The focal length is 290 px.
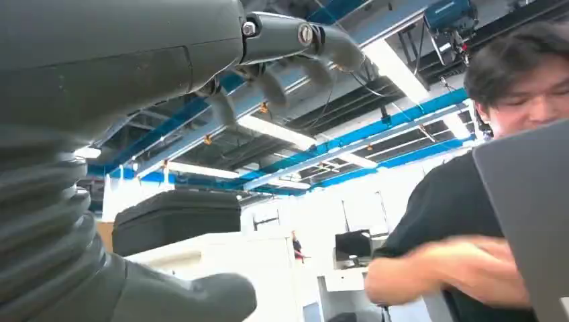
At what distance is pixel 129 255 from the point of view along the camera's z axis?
0.64 m

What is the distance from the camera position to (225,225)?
662mm

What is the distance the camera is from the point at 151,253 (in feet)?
1.86

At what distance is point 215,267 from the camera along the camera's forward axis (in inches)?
17.79
